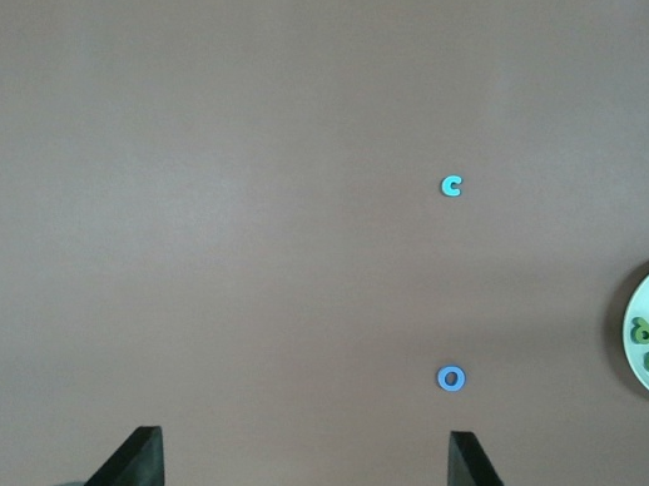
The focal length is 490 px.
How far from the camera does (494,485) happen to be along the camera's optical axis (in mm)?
113

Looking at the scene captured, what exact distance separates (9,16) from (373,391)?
658 mm

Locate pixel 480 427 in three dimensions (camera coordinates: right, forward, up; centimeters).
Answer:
(20.3, 61.2, -24.1)

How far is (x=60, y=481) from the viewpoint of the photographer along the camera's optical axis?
642 millimetres

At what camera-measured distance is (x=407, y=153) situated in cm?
60.8

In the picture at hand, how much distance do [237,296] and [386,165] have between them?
251 millimetres

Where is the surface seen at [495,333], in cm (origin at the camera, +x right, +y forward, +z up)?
(21.9, 60.8, -11.6)

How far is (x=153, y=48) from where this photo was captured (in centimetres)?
62.0

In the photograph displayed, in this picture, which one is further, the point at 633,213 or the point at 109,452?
the point at 109,452

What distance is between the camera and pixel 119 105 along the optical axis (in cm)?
62.4

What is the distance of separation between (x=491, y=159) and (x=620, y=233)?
18.8 centimetres

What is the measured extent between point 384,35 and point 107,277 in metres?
0.464

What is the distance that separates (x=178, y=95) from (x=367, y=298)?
13.69 inches

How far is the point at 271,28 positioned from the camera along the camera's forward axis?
2.009ft

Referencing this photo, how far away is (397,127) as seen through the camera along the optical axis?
0.608 meters

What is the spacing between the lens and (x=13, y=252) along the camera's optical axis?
2.088 feet

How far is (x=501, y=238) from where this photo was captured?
605mm

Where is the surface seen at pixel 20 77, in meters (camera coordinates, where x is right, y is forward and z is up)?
(-0.382, 0.629, 0.208)

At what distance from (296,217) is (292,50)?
20.5 cm
